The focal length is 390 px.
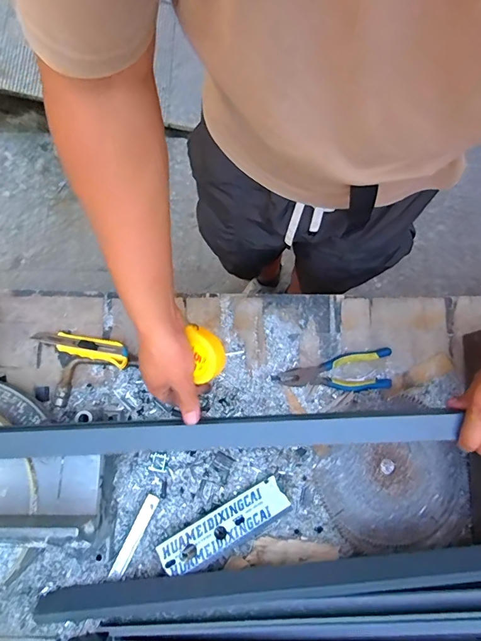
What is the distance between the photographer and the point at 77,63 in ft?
0.94

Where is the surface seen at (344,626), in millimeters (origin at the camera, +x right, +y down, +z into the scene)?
(142, 420, 541)

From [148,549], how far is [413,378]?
51.5 centimetres

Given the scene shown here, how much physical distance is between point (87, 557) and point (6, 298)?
0.44m

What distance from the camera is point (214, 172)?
2.089 feet

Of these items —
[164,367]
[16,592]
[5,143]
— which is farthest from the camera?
[5,143]

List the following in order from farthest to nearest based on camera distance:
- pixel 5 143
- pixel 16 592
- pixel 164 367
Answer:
pixel 5 143
pixel 16 592
pixel 164 367

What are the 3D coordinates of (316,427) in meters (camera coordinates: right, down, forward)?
(0.107, 0.151, 0.557)

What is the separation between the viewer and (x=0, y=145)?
1.52 m

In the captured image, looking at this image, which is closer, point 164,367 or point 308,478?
point 164,367

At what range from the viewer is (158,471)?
0.64m

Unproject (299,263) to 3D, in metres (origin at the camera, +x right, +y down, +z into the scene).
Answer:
(0.144, -0.138, 0.954)

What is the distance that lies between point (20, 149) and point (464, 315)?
1.63 m

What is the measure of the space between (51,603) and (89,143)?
62.9 centimetres

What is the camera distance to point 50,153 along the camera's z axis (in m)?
1.52

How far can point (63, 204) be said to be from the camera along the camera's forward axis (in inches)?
58.01

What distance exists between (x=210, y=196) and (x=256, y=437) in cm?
40.7

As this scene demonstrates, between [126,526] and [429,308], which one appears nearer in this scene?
[126,526]

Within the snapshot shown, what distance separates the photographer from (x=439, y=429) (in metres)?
0.53

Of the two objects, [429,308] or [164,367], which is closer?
[164,367]

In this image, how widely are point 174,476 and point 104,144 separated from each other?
50.5 cm

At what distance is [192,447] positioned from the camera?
55.8 centimetres

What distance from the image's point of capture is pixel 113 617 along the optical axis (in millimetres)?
578
